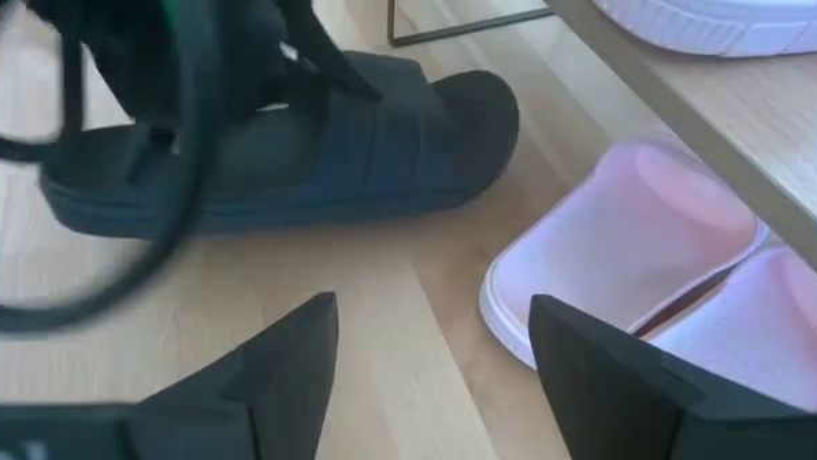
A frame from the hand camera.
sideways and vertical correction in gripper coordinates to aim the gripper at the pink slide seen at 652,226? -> Move the gripper 0.151 meters right and 0.032 meters down.
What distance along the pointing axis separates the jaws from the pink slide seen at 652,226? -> 0.168 meters along the approach axis.
